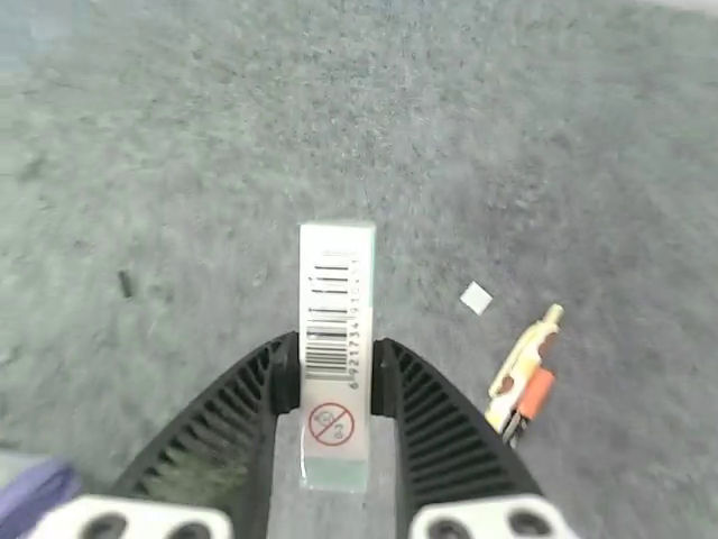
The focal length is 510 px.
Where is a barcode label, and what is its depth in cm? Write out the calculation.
Location: (338, 326)
Opposite edges: (330, 380), (335, 252)
Apparent span = √((335 − 330)² + (380 − 252)²) = 128 px
True span ≈ 3.2 cm
Depth = focal length × true span / apparent span = 510 × 3.2 / 128 = 12.8 cm
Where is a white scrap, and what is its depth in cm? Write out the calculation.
Location: (477, 297)
Opposite edges: (465, 289), (487, 307)
Apparent span = √((487 − 465)² + (307 − 289)²) = 28 px
True span ≈ 1.4 cm
Depth = focal length × true span / apparent span = 510 × 1.4 / 28 = 25.5 cm
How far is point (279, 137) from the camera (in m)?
0.278
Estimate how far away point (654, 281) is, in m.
0.264
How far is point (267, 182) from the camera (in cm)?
27.6
